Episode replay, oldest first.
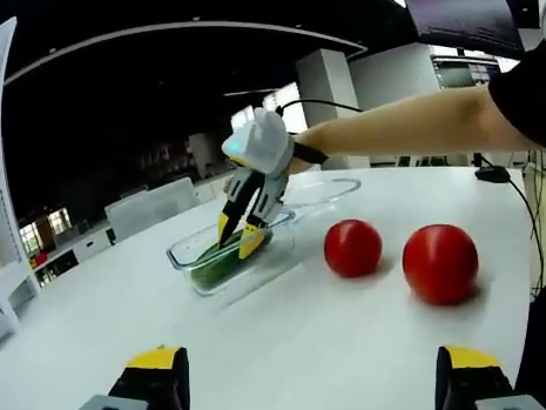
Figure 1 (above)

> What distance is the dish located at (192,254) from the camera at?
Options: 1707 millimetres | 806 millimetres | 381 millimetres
381 millimetres
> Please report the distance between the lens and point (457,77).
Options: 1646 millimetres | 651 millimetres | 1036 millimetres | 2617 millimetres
651 millimetres
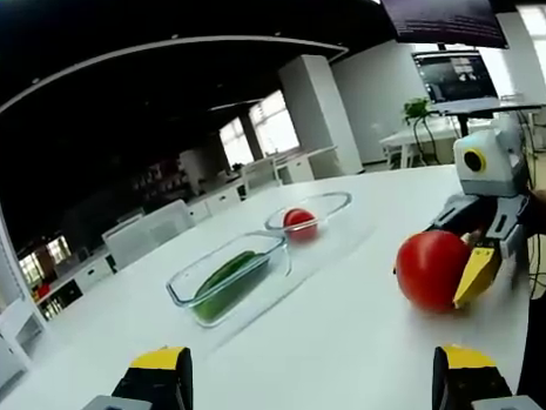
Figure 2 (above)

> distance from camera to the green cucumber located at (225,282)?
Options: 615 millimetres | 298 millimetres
298 millimetres
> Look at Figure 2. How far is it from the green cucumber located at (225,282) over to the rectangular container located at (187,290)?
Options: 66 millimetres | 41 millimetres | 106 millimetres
106 millimetres
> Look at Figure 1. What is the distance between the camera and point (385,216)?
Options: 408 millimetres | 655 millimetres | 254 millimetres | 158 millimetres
408 millimetres
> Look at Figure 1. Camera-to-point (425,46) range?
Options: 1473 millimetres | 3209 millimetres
3209 millimetres
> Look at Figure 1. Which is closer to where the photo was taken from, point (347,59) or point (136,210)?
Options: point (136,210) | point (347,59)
point (136,210)
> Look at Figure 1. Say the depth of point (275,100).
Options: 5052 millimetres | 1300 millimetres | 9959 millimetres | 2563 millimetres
5052 millimetres
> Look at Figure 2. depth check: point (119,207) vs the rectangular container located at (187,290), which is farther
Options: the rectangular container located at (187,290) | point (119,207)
point (119,207)
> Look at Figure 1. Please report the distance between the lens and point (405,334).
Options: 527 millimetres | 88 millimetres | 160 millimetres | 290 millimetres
160 millimetres
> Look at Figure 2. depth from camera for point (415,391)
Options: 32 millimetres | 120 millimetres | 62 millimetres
120 millimetres
